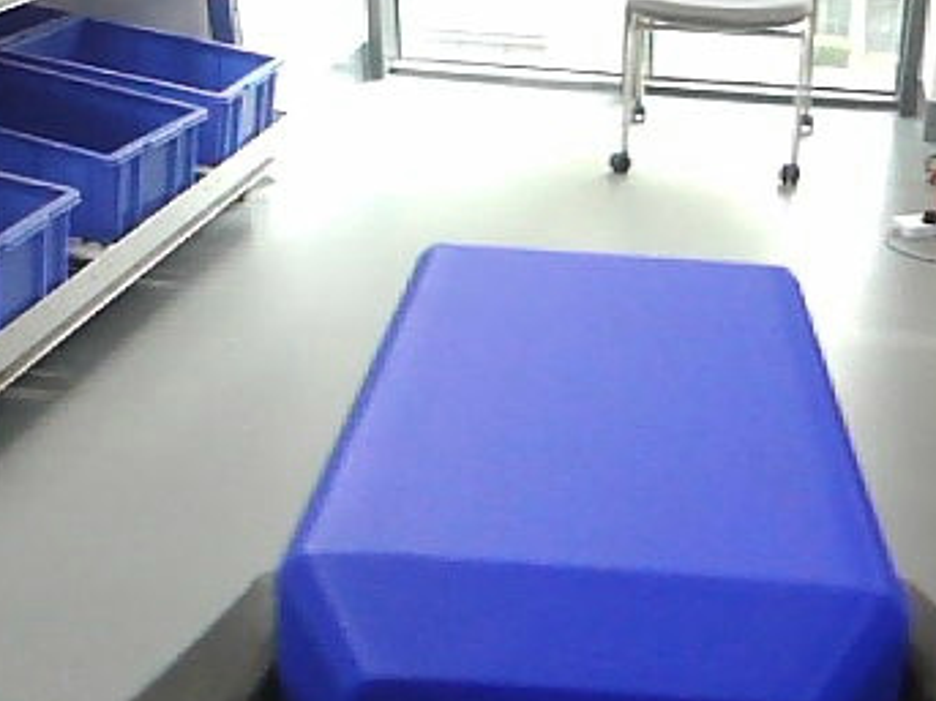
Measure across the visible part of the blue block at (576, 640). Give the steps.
True size: about 4.6 cm
Edges: (276, 640), (910, 640)
Apparent size = 910 - 276 = 634 px
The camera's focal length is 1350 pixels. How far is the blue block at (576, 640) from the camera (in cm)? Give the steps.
Depth = focal length * true size / apparent size = 1350 * 4.6 / 634 = 9.8 cm
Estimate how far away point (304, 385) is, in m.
2.355
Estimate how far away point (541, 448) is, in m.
0.119
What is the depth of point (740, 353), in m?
0.179
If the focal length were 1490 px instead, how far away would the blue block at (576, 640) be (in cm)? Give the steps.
Depth = focal length * true size / apparent size = 1490 * 4.6 / 634 = 10.8 cm
